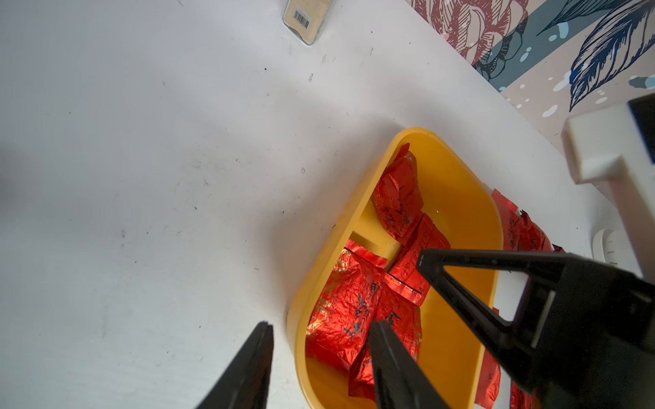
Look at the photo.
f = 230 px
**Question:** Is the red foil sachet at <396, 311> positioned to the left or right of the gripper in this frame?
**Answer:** right

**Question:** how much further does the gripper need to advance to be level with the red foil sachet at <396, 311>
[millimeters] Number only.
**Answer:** 85

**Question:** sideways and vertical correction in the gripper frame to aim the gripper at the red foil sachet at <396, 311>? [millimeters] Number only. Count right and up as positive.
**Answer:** [68, -96]

